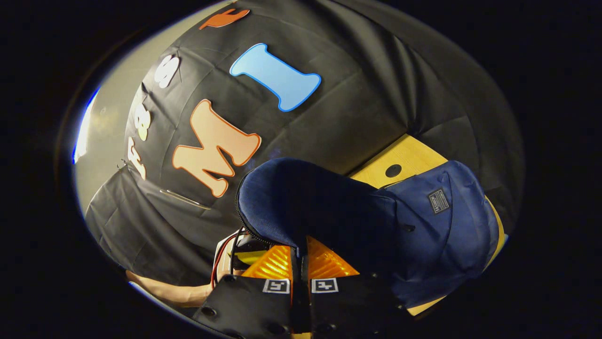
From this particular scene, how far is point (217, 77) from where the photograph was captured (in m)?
0.340

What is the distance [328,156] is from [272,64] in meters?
0.377

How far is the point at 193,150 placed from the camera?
1.592 feet

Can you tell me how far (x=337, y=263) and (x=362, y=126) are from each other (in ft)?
1.420

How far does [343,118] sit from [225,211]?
719 millimetres

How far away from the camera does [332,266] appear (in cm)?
8.5

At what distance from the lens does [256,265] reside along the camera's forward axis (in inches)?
3.36

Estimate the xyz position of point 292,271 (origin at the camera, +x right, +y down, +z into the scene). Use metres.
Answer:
(-0.006, 0.074, 0.080)

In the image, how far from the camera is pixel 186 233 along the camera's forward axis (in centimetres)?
83.3

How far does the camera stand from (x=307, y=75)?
1.094ft

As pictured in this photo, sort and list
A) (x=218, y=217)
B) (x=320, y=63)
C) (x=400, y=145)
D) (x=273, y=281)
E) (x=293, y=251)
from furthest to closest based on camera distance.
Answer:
1. (x=218, y=217)
2. (x=400, y=145)
3. (x=320, y=63)
4. (x=293, y=251)
5. (x=273, y=281)

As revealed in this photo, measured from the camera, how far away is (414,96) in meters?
0.318

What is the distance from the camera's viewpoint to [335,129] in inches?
16.74

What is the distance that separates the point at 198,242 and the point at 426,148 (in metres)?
1.501

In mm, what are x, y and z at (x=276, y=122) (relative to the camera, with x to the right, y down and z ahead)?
(-73, -175, 423)

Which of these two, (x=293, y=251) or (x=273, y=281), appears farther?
(x=293, y=251)

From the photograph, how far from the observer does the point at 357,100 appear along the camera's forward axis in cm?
36.6

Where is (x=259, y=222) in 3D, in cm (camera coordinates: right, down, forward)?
(-3.4, 4.5, 11.3)

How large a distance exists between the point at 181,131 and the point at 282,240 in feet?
2.102

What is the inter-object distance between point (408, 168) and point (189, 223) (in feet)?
4.031

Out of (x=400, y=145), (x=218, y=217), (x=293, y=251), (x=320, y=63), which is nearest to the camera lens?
(x=293, y=251)

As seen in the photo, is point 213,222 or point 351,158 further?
point 213,222
